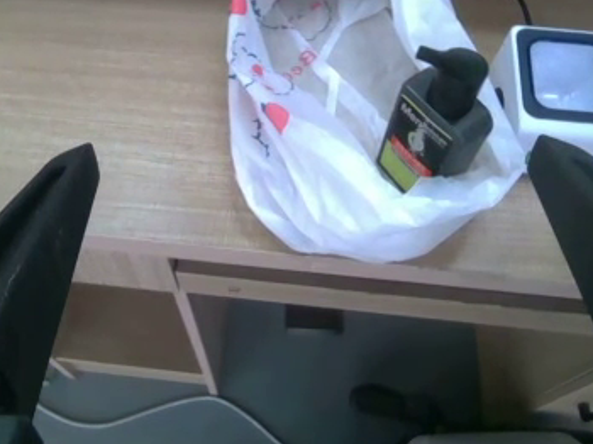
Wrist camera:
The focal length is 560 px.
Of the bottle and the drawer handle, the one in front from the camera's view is the bottle.
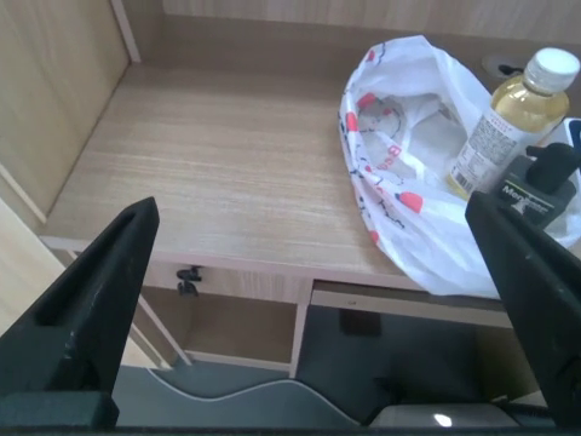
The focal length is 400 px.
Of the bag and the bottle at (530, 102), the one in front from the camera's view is the bottle.
